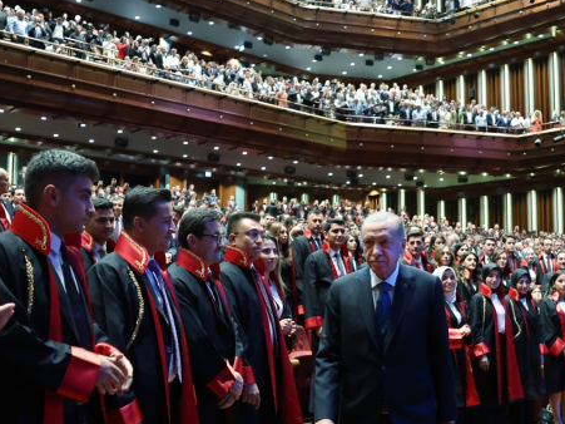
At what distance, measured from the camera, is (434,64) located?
1848 cm

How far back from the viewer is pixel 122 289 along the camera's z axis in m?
2.10

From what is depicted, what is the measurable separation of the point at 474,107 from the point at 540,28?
7.43 feet

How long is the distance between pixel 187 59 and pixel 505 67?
31.8ft

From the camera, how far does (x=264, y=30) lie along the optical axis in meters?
15.2

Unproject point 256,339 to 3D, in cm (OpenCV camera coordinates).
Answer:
(-11, 52, 288)

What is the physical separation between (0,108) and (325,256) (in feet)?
24.8

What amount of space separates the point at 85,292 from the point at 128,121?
32.9 feet

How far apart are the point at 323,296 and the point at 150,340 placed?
2653 millimetres

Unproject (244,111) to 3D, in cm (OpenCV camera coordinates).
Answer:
(-70, -189, 1291)

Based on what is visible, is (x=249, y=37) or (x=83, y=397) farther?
(x=249, y=37)

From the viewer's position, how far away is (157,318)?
2.13 meters

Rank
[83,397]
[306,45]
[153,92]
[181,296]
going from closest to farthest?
[83,397] < [181,296] < [153,92] < [306,45]

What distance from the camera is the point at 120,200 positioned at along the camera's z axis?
692 centimetres

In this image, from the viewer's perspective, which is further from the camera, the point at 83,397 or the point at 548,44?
the point at 548,44

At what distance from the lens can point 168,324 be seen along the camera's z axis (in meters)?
2.19

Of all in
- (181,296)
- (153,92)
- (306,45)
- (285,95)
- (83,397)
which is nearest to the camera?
(83,397)

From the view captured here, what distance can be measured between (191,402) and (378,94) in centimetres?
1415

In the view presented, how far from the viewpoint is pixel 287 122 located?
13600 mm

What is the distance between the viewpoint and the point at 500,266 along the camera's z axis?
5408 millimetres

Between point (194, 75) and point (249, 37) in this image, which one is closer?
point (194, 75)

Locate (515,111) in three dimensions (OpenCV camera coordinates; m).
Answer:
(6.05, -2.63, 18.21)

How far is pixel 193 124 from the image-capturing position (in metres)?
12.3
